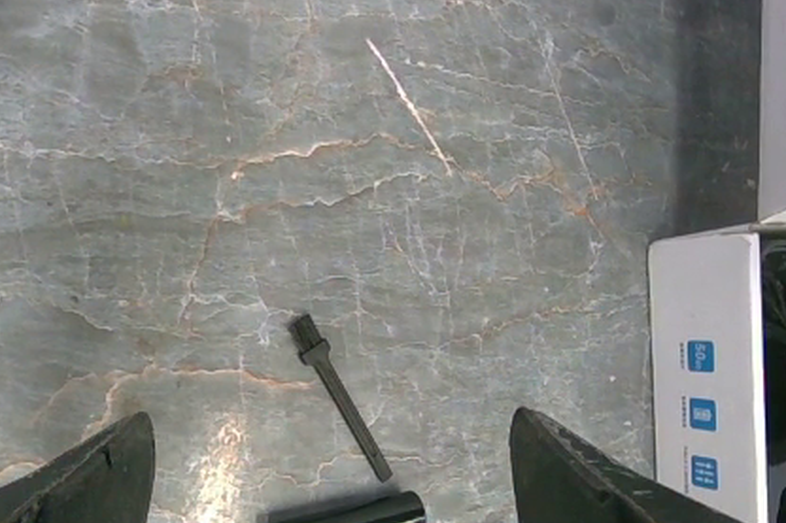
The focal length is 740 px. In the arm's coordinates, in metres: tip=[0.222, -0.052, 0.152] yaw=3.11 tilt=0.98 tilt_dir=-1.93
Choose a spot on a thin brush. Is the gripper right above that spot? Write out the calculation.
Thin brush: pixel (344, 399)
Spot straight below the gripper: (171, 396)
Gap right in the image ≈ 0.072 m
Gap up in the image ≈ -0.004 m
Image right, in the arm's axes = (cos(yaw), sin(yaw)) = (cos(3.11), sin(3.11)) = (-1.000, 0.032)
Image up, in the arm's axes = (-sin(yaw), cos(yaw)) = (-0.032, -1.000)
Move = gap right · image right + gap up · image up = 0.072 · (-1.000, 0.032) + (-0.004) · (-0.032, -1.000) = (-0.072, 0.006) m
New position = tip + move = (0.222, -0.052) + (-0.072, 0.006) = (0.150, -0.046) m
Length of the move = √((-0.072)² + 0.006²) = 0.072 m
Lined up (within 0.02 m)? 0.072 ≥ 0.02, so no
